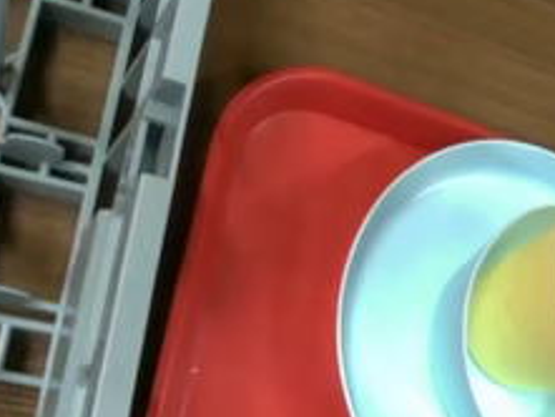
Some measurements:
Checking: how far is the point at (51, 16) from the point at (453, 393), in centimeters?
22.2
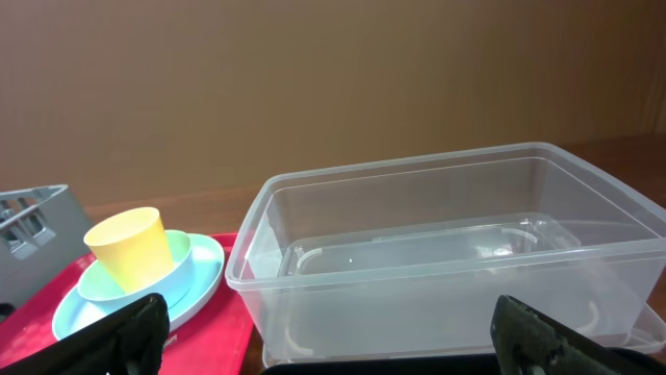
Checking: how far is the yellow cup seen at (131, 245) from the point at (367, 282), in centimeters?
25.4
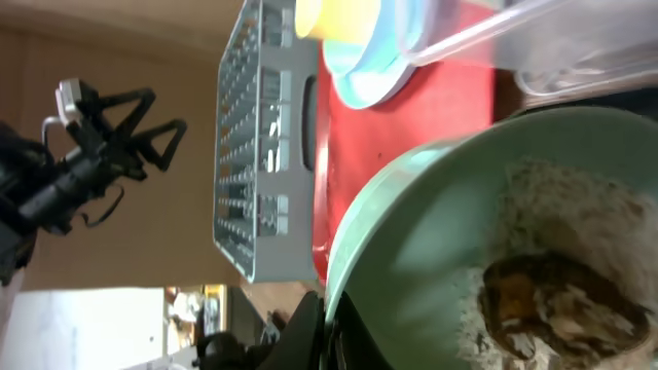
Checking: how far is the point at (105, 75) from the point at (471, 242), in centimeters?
109.9
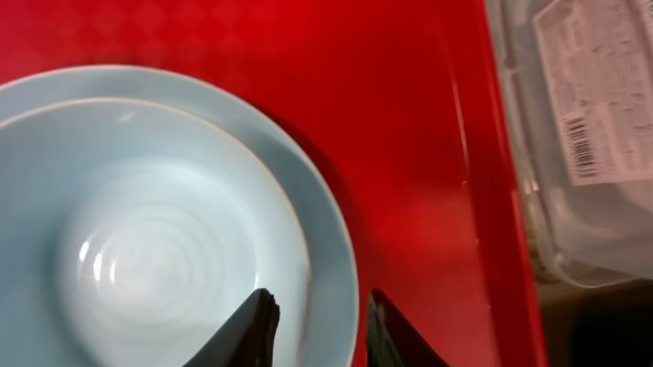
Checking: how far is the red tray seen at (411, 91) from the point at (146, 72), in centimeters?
12.1
